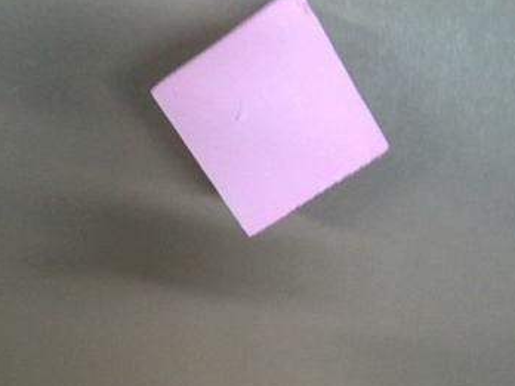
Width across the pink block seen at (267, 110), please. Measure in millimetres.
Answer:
Around 58 millimetres
